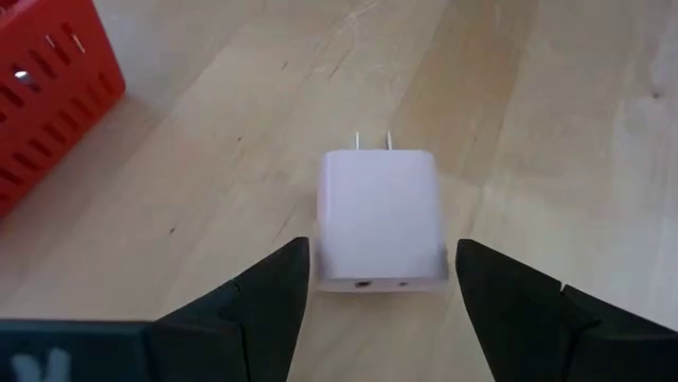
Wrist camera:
Teleop here, how wide is the pink plug so I can set the jaws, in inches? Answer in JSON.

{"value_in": 1.6}

Is the tabletop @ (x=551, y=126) nearer to the camera than the pink plug, or the other way round? Answer in JSON.

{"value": "pink plug"}

Where along the depth axis is the red basket, counting from the camera, in inches? Answer in JSON.

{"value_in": 4.8}

